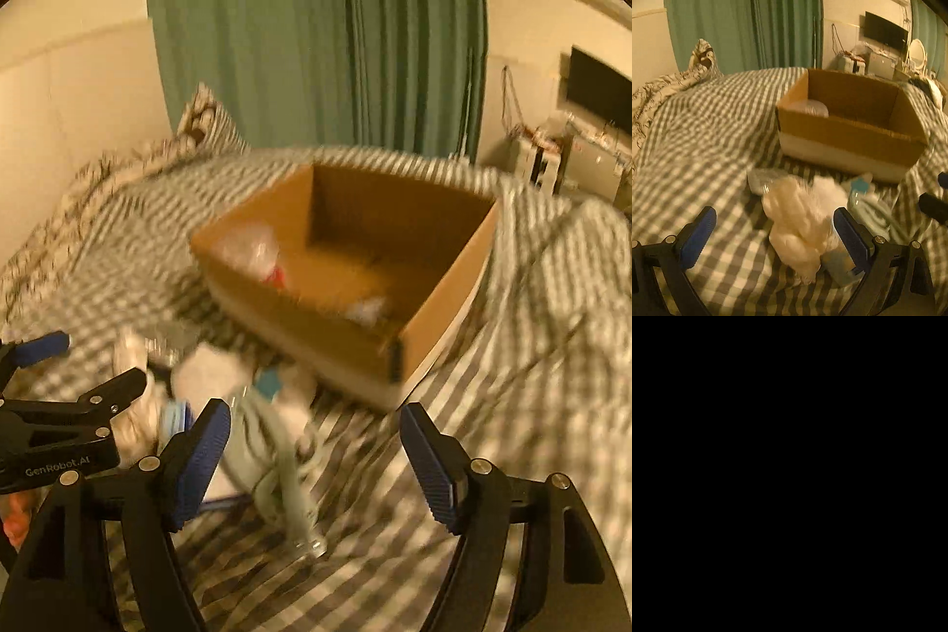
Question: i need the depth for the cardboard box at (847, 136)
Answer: The cardboard box at (847, 136) has a depth from the camera of 17.4 centimeters.

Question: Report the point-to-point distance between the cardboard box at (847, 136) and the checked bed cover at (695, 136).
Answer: distance from the cardboard box at (847, 136) to the checked bed cover at (695, 136) is roughly 26.2 centimeters

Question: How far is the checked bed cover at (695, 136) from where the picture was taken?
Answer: Measured from the camera, the checked bed cover at (695, 136) is 24.4 centimeters away.

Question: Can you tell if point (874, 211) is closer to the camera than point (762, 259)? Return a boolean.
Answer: False

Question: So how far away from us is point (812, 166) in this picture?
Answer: In this image, the depth of point (812, 166) is roughly 25.1 centimeters.

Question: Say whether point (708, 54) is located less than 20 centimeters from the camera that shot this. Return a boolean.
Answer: False

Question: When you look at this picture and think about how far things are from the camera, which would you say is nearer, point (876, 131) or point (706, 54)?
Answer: Of point (876, 131) and point (706, 54), the camera is closer to point (876, 131).

